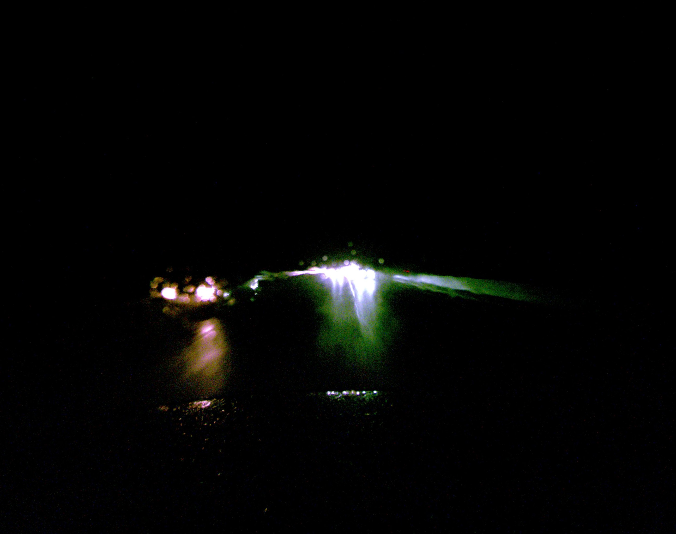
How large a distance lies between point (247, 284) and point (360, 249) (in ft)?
30.5

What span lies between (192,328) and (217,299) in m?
1.50

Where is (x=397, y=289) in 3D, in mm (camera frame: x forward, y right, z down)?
(16706, 4106, 1366)

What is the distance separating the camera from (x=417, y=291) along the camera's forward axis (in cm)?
1459

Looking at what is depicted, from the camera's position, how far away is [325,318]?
311 inches

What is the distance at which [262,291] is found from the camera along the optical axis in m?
17.8

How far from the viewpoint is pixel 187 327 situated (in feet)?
25.0

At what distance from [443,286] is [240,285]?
10.7 metres

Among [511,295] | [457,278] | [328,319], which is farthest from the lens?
[457,278]

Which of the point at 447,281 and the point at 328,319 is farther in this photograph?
the point at 447,281

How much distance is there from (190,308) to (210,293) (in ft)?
2.57

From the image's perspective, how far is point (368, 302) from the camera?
1094 cm

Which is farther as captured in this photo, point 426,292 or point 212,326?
point 426,292

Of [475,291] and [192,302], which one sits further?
[475,291]

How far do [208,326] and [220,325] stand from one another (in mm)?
555

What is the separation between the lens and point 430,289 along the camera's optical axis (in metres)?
15.3

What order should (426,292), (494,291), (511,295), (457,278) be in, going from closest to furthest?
1. (511,295)
2. (494,291)
3. (457,278)
4. (426,292)

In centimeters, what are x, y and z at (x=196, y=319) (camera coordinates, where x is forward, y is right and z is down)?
(824, -495, 174)

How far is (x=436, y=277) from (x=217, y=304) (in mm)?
12246

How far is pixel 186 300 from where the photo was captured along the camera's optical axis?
27.0 feet

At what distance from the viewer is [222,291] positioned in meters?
9.22

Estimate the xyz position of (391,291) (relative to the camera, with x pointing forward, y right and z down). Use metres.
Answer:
(15.14, 3.36, 1.38)

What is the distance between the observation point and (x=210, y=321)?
822 centimetres
